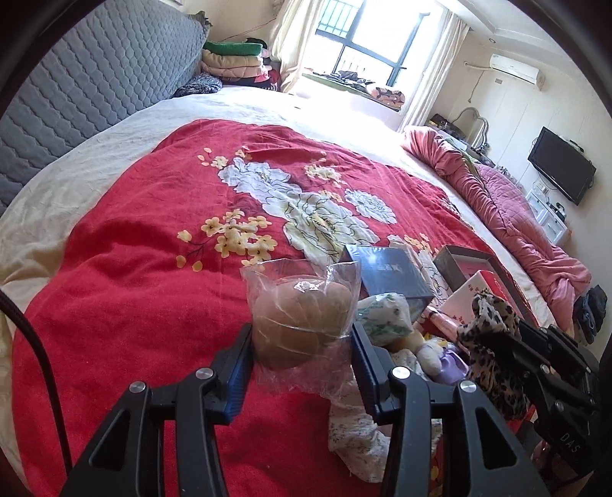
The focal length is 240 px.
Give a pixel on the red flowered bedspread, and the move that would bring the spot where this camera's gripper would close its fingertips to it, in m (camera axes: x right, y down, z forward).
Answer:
(153, 268), offset (-0.148, -0.034, 0.068)

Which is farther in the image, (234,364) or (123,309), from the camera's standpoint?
(123,309)

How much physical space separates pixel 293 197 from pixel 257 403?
1.026ft

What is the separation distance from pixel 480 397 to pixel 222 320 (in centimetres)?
18.3

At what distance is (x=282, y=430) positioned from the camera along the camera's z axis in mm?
145

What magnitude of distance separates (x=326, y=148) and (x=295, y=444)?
1.999 ft

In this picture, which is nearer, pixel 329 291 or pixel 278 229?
pixel 329 291

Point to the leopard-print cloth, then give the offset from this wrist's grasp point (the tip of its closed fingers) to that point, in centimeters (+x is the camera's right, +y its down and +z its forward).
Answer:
(481,332), offset (9.7, 0.1, -3.3)

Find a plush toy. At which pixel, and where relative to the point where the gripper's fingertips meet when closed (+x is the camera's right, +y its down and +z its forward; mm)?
(425,348), offset (106, 36, 46)

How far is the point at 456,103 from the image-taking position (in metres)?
2.254

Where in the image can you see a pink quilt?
[516, 222]

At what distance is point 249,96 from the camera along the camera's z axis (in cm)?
100.7

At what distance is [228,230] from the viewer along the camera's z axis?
0.852 ft

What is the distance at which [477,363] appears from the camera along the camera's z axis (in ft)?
0.320

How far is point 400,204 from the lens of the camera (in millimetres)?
495

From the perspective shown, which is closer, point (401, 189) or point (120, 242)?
point (120, 242)

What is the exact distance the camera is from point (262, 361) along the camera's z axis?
0.092m

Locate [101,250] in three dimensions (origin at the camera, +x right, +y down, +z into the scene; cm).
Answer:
(-21.4, -1.8, 18.0)

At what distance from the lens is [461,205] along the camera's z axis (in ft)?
2.470

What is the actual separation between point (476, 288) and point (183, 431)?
295 millimetres

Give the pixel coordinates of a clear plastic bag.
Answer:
[302, 325]

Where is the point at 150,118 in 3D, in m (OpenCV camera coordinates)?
(-0.447, -0.437, 0.473)

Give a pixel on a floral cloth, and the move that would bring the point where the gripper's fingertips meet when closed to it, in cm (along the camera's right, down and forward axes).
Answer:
(356, 436), offset (3.4, 7.4, -1.0)
